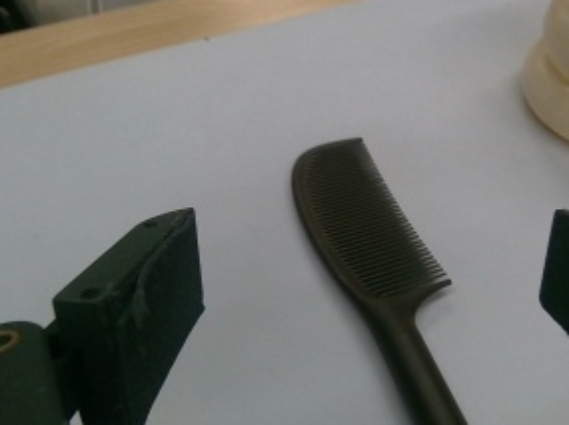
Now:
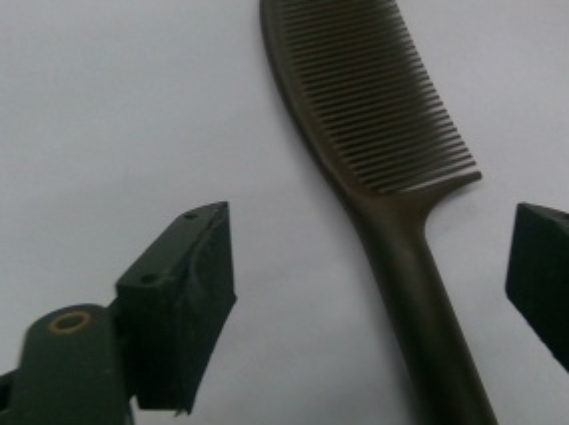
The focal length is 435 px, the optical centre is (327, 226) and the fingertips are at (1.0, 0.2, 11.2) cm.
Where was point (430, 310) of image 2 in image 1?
[426, 375]
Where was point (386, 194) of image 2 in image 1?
[385, 297]
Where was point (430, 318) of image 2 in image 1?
[426, 383]
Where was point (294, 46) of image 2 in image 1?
[315, 202]
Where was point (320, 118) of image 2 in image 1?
[335, 247]
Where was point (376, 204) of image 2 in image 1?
[378, 303]
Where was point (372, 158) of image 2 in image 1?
[374, 274]
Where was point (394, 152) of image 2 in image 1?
[389, 269]
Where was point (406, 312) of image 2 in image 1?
[407, 376]
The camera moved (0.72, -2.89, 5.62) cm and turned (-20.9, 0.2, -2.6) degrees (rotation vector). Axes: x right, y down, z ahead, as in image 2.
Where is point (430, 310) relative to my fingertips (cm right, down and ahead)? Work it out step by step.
Match in image 1: (426, 375)
Lens distortion: small
With the camera's turn undone = (426, 375) rotated by (20.9, -0.2, 2.6) degrees = (416, 215)
Shift in y = 215 − 310 = -95 px
Pixels from centre = 215 − 226 = -11 px
Depth = (focal length × move down − pixels from centre × move ahead) / shift = (435 × (-2.89) − (-11) × 5.62) / (-95) = (-1257.15 − (-61.82)) / (-95) = -1195.33 / (-95) = 12.6 cm
Right of the camera = (x − centre x) × depth / focal length = (430 − 327) × 12.6 / 435 = 3.0 cm
Down from the camera = (y − centre y) × depth / focal length = (310 − 226) × 12.6 / 435 = 2.4 cm
From the fingertips = (right, down, depth) − fingertips = (3.0, 2.4, 12.6) − (1.0, 0.2, 11.2) = (2.0, 2.2, 1.4) cm
Is that point where the fingertips would close? no
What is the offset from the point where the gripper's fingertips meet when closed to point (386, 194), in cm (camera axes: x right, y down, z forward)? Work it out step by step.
Match in image 1: (385, 297)
Lens distortion: small
With the camera's turn undone = (385, 297) rotated by (20.9, -0.2, 2.6) degrees = (384, 139)
Shift in y = 139 − 194 = -55 px
Pixels from centre = 139 − 226 = -87 px
Depth = (focal length × move down − pixels from centre × move ahead) / shift = (435 × (-2.89) − (-87) × 5.62) / (-55) = (-1257.15 − (-488.94)) / (-55) = -768.21 / (-55) = 14.0 cm
Right of the camera = (x − centre x) × depth / focal length = (386 − 327) × 14.0 / 435 = 1.9 cm
Down from the camera = (y − centre y) × depth / focal length = (194 − 226) × 14.0 / 435 = -1.0 cm
From the fingertips = (right, down, depth) − fingertips = (1.9, -1.0, 14.0) − (1.0, 0.2, 11.2) = (0.9, -1.2, 2.8) cm
Is that point where the fingertips would close? no
